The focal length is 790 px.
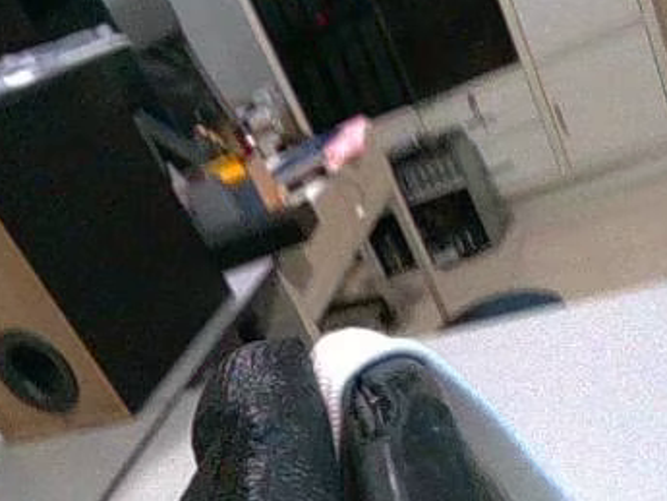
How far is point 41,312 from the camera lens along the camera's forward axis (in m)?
0.815

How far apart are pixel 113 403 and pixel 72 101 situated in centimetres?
34.7

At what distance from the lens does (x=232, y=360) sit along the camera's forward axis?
8.5 centimetres

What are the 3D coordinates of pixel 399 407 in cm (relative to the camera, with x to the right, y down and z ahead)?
(0.6, 1.5, 7.6)

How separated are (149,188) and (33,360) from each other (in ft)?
0.832

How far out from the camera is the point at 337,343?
0.090 meters

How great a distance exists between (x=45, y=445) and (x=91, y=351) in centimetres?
16.4

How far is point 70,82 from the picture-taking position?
0.892 metres

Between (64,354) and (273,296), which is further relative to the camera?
(273,296)

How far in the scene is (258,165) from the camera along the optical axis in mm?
1287

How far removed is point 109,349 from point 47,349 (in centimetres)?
7.0

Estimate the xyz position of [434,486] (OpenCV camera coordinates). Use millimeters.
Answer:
(8, 20, 65)

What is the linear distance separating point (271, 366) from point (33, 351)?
845mm

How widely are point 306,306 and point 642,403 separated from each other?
0.692 m

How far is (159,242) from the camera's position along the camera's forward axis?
3.137ft

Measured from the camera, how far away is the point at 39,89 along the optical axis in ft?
2.789

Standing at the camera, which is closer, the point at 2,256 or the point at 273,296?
the point at 2,256

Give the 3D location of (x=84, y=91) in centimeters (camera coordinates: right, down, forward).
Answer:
(-29.1, -18.4, 90.7)

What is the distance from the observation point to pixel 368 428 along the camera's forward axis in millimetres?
73

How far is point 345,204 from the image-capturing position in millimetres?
1380
